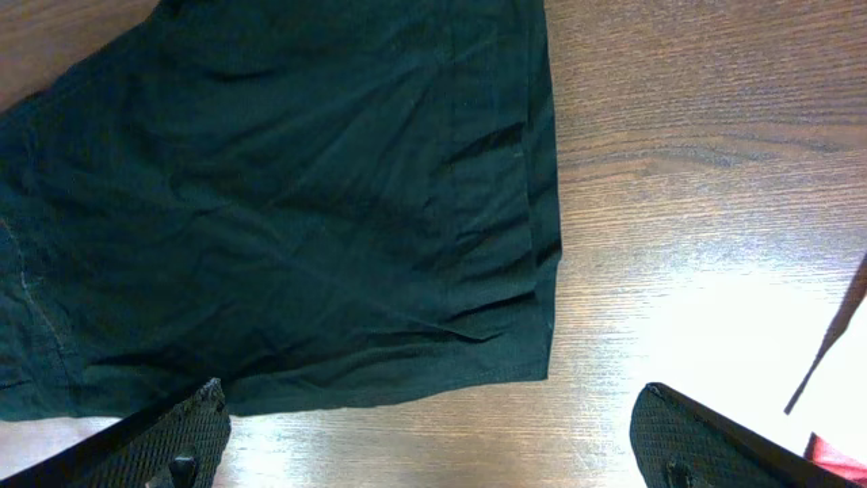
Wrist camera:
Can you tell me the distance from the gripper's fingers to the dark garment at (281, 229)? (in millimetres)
The dark garment at (281, 229) is 256 millimetres away.
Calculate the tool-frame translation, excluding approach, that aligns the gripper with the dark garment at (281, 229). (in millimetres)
Go 110 millimetres to the left and 54 millimetres down.
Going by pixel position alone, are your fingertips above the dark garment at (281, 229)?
No.
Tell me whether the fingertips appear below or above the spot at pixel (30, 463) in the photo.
In the photo, the fingertips are above the spot at pixel (30, 463).
